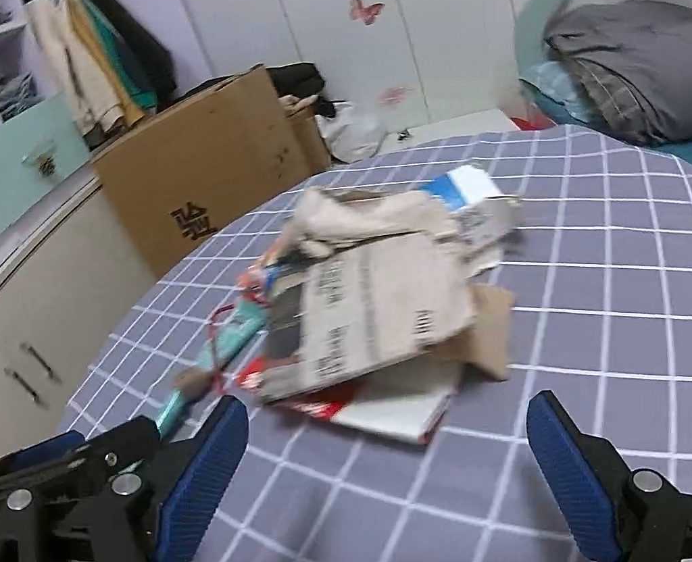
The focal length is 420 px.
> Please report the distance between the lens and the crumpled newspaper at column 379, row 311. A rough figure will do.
17cm
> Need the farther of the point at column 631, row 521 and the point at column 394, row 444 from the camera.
The point at column 394, row 444
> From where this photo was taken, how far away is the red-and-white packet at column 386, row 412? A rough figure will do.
17cm
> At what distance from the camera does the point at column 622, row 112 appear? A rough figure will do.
77cm
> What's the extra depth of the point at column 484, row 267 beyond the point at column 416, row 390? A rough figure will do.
7cm
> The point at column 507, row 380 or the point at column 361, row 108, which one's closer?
The point at column 507, row 380
